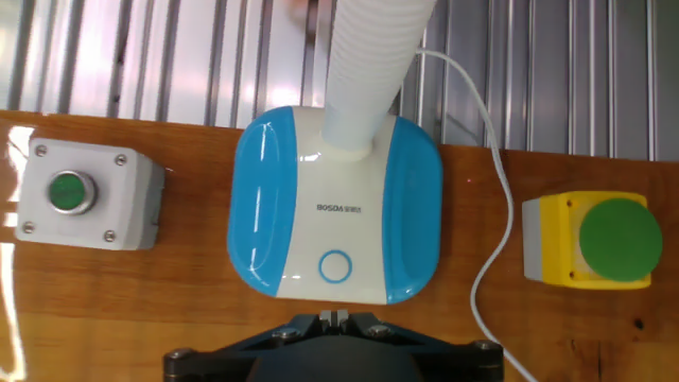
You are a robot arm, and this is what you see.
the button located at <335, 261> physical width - 1 inch
